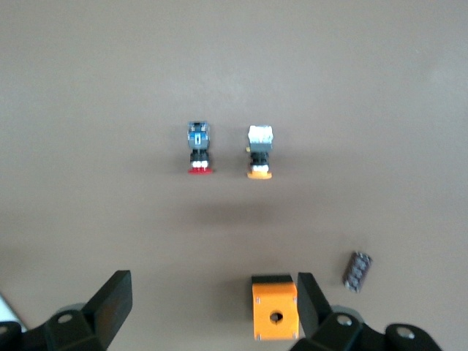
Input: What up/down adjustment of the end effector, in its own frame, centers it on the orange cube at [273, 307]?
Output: down 179 mm
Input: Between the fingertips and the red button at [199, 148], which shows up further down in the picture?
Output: the fingertips
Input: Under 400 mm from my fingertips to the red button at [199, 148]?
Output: yes
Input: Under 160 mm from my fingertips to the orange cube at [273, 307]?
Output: no
